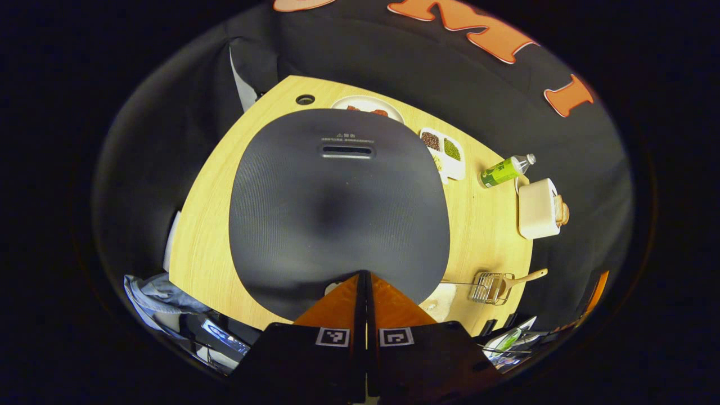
<question>Let me know the depth of point <282, 148>. A rough figure will do.</question>
<answer>~15 centimeters</answer>
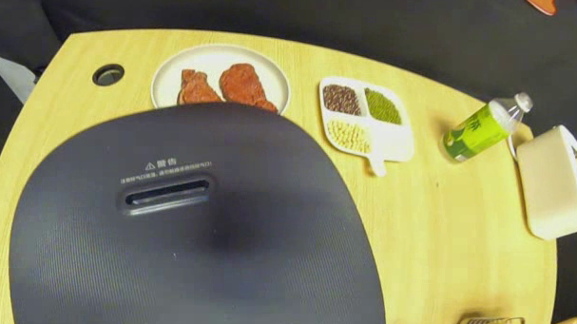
<question>Let me know the depth of point <256, 293>. A rough figure will do.</question>
<answer>~14 centimeters</answer>
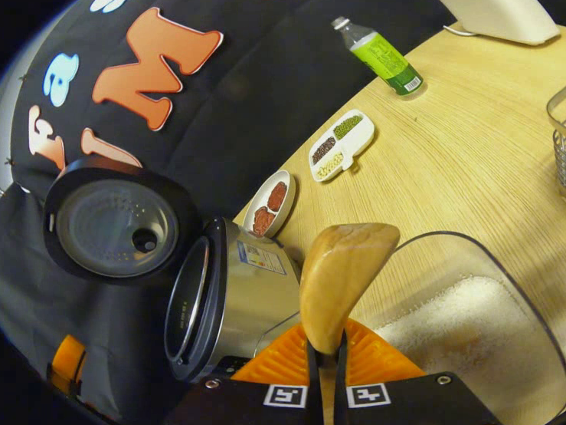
<question>Let me know the depth of point <231, 79>. A rough figure will do.</question>
<answer>~55 centimeters</answer>
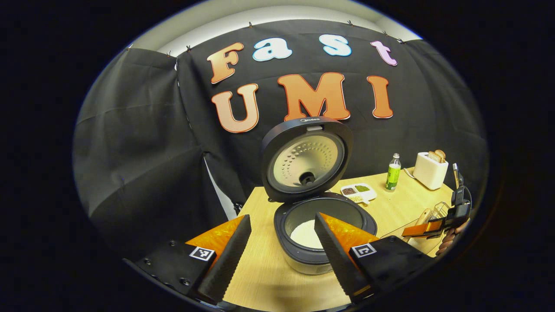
<question>Let me know the depth of point <213, 127>. A rough figure will do.</question>
<answer>~87 centimeters</answer>
